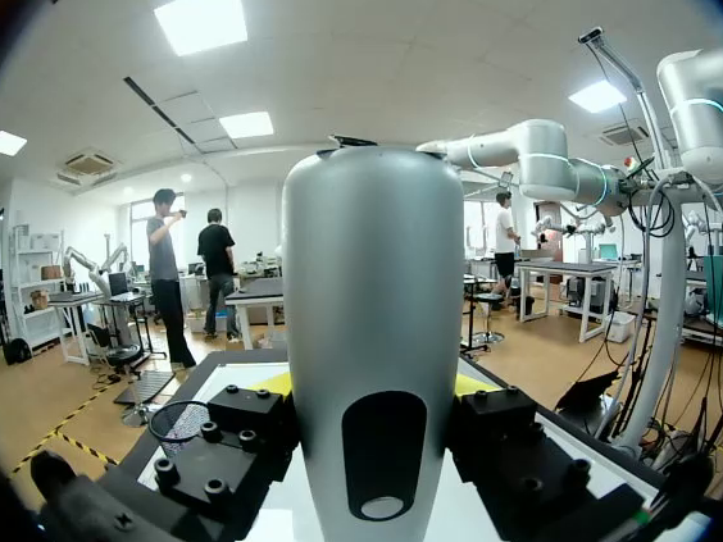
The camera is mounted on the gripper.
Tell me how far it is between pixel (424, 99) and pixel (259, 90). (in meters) 1.72 m
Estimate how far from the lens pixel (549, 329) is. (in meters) 2.56 m
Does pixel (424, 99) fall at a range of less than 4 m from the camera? yes
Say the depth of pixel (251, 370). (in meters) 0.57 m
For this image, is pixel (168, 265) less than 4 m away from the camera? yes
